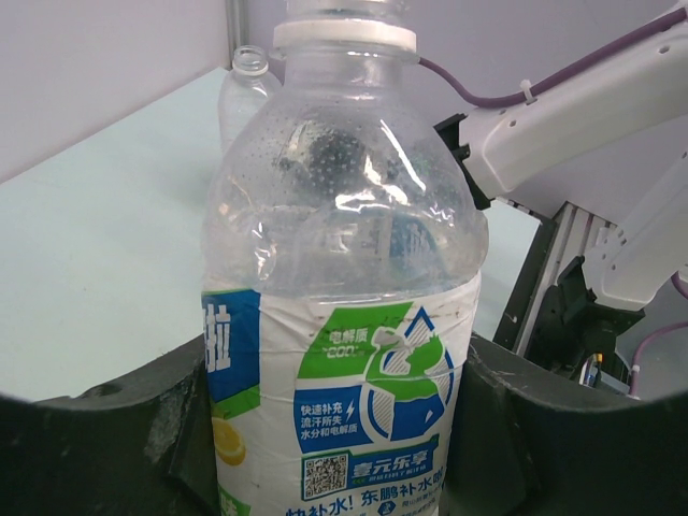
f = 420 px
1. Quick one: the surface at (61,333) or the surface at (95,192), which is farther out from the camera?
the surface at (95,192)
2. How much distance separates the camera from the surface at (639,363)? [inches]
22.3 in
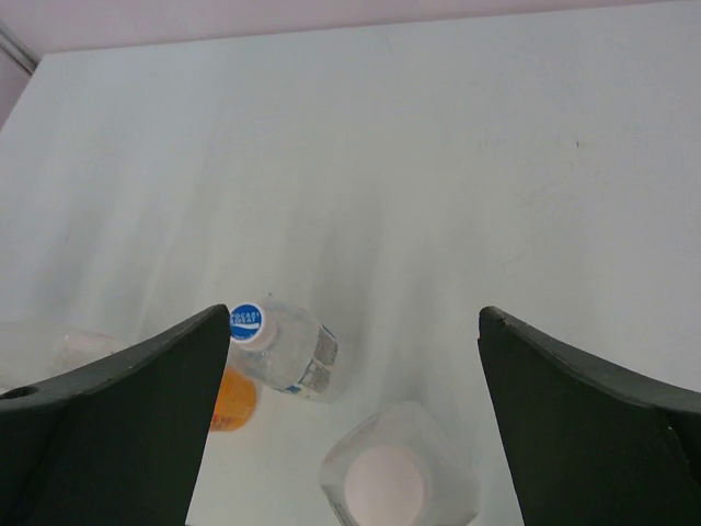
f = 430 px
3. Quick one: the surface at (226,100) or the surface at (13,326), which is farther out from the camera?
the surface at (226,100)
4. How much distance separates the camera from the surface at (421,299)? [inches]
18.5 in
